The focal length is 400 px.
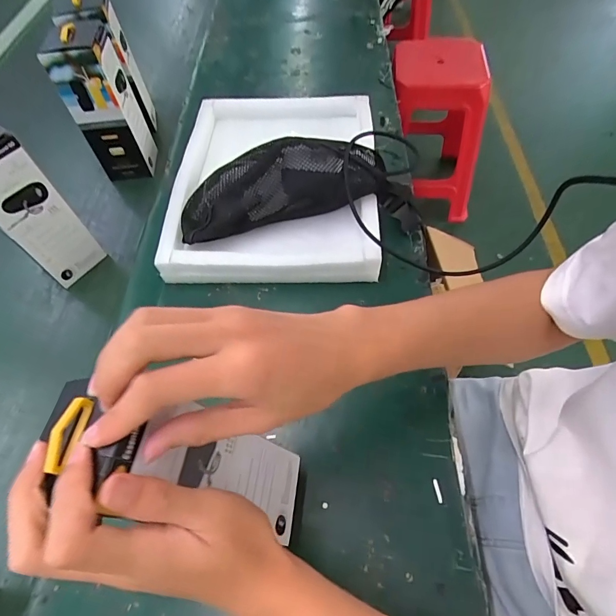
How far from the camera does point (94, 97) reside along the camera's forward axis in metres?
0.580

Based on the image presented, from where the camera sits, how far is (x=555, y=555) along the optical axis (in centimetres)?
34.5

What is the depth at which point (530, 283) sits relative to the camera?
0.374m

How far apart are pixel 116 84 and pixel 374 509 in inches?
26.11

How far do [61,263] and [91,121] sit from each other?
23.4 cm

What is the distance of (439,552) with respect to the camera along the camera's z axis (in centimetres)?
35.5

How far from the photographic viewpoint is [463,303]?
35.6 cm

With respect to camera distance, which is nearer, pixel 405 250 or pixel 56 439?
pixel 56 439

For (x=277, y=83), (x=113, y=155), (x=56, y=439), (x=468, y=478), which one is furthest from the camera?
(x=277, y=83)

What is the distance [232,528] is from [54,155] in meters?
0.666

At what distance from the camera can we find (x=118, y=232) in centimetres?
62.3

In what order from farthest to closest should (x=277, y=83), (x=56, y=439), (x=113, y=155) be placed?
(x=277, y=83), (x=113, y=155), (x=56, y=439)

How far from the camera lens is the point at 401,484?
15.21 inches

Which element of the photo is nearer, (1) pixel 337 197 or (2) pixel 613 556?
(2) pixel 613 556

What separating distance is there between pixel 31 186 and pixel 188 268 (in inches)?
7.90

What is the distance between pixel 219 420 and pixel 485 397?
0.421 meters

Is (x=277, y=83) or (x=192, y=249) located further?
(x=277, y=83)

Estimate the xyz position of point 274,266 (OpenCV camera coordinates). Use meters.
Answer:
(-0.042, -0.052, 0.492)

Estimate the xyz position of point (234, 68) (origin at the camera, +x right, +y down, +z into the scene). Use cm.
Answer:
(-16.0, -52.3, 86.6)

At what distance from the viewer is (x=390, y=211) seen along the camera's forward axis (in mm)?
544

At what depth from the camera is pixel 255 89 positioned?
848mm

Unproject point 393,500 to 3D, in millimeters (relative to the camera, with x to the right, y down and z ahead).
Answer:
(82, 184, 380)

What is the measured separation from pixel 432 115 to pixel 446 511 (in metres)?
1.495
